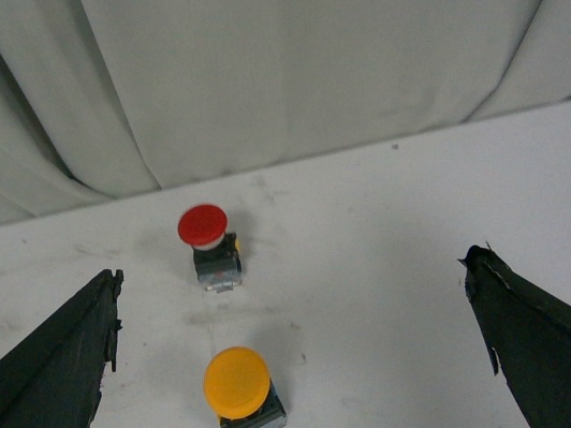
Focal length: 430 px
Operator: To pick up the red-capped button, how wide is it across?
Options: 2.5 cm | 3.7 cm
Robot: 3.7 cm
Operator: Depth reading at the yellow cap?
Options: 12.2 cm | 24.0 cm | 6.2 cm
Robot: 24.0 cm
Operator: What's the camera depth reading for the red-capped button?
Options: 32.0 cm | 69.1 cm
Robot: 32.0 cm
